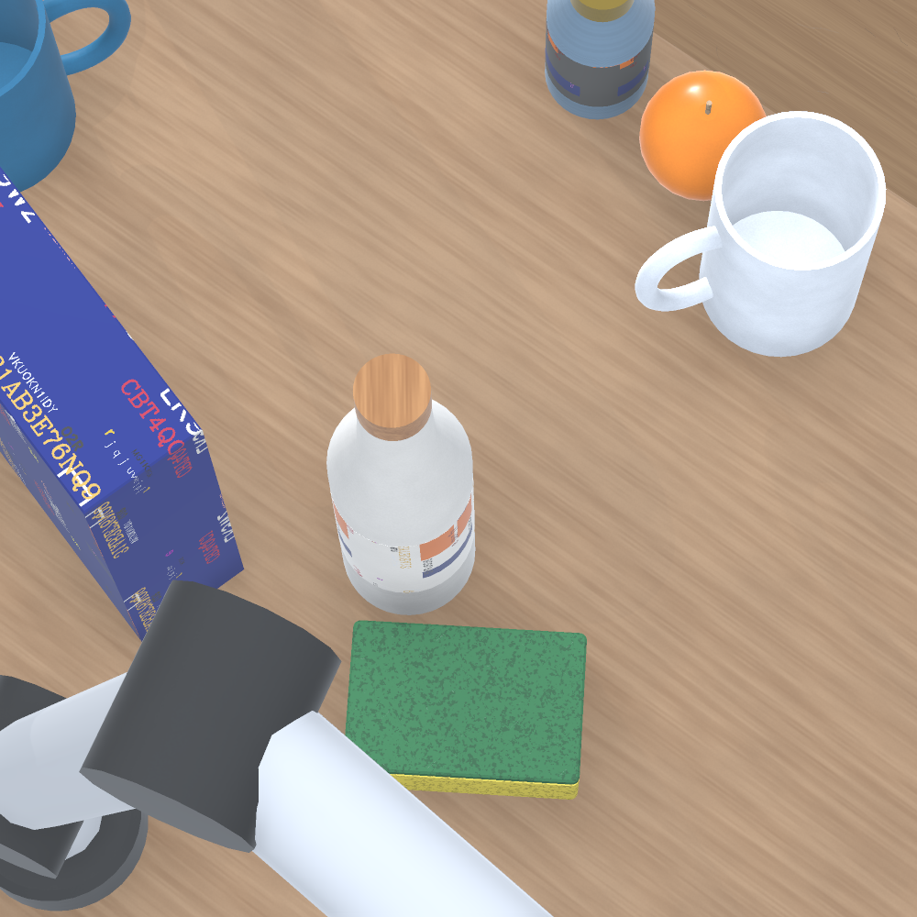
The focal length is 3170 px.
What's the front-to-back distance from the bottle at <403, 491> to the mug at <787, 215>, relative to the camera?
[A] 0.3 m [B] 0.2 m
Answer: B
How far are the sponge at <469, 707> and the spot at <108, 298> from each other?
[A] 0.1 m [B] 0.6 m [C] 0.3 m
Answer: C
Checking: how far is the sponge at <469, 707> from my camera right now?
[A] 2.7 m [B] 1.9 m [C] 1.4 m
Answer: C
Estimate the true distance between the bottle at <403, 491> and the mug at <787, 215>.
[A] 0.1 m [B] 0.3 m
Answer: B
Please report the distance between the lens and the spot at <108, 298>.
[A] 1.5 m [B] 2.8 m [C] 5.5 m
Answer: A
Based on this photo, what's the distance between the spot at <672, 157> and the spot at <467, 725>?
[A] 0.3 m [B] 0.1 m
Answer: A
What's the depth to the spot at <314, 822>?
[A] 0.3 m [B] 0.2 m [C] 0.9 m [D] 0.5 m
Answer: C
